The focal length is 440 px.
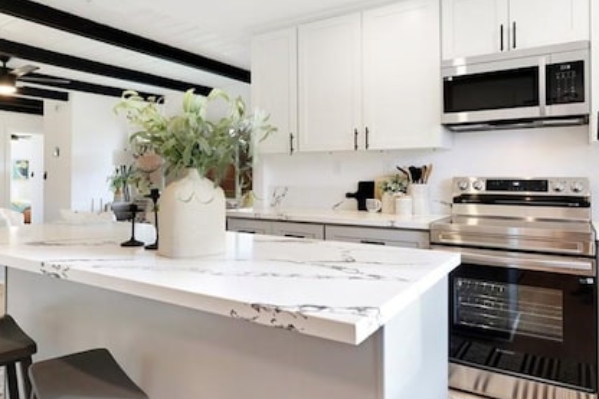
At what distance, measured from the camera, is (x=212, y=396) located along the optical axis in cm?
138

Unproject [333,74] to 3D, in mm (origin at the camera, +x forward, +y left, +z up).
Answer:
(3274, -249, 942)

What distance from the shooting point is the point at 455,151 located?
3.13 meters

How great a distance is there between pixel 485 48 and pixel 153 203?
2.21 meters

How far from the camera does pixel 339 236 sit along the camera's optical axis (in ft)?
9.61

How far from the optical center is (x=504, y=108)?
2.68 metres

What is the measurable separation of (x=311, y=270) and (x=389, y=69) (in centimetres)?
215

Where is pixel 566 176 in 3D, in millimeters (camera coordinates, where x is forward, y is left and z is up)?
(2792, -1619, 150)

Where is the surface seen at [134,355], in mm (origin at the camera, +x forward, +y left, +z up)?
(1568, 576, -536)

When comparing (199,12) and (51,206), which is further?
(51,206)

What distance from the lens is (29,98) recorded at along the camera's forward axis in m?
7.64

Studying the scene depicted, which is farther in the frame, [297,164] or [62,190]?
[62,190]

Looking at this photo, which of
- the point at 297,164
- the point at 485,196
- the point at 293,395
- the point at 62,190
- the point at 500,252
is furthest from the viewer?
the point at 62,190

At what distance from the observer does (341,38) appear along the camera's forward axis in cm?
321

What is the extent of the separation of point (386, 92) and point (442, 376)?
2030mm

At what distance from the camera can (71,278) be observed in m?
1.25

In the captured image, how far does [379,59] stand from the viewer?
10.1ft

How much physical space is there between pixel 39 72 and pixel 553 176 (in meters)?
6.01

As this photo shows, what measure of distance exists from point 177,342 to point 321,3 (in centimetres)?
252

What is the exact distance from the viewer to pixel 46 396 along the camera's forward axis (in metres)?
1.18

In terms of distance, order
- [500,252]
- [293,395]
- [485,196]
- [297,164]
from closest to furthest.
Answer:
[293,395] < [500,252] < [485,196] < [297,164]

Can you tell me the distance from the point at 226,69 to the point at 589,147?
161 inches
